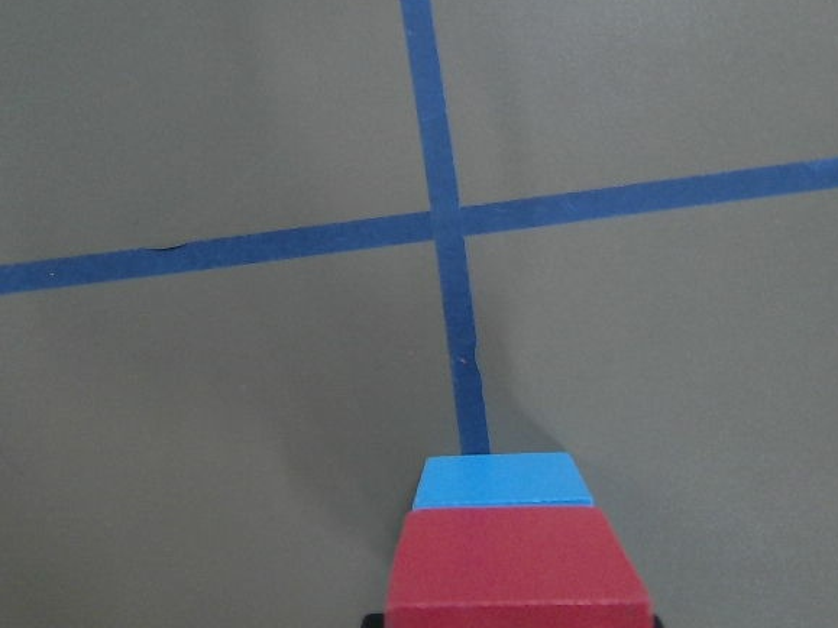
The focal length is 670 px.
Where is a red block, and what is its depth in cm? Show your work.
Pixel: (514, 563)
Endpoints: (392, 567), (631, 567)
Apparent span = 631 - 392 = 239 px
Real span: about 5.1 cm
Distance from the camera = focal length * real span / apparent span = 670 * 5.1 / 239 = 14.3 cm
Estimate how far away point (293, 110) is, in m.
0.229
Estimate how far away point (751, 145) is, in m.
0.224
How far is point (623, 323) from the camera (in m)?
0.226
